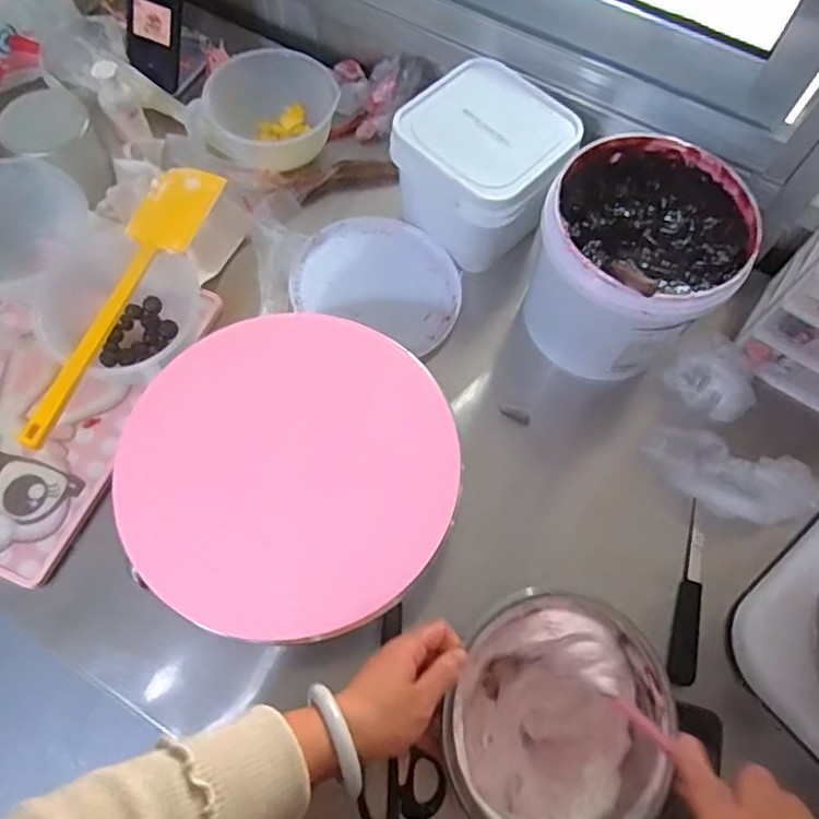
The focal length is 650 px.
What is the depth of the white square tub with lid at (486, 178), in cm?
75.7
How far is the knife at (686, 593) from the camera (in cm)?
64.3
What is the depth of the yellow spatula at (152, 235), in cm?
62.6
